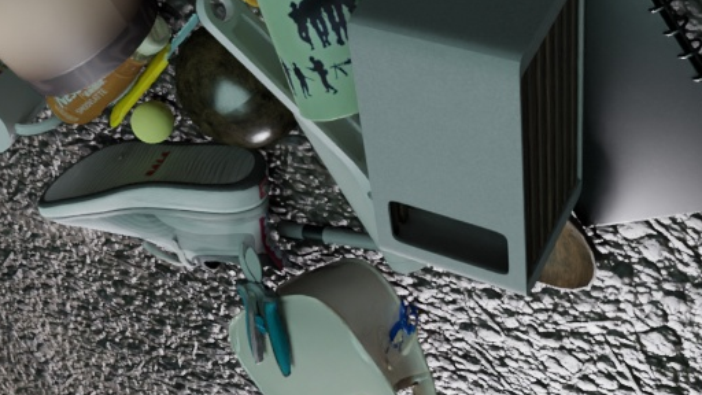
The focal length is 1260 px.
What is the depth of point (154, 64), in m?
1.119
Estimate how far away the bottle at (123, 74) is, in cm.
112.6
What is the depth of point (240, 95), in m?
1.046
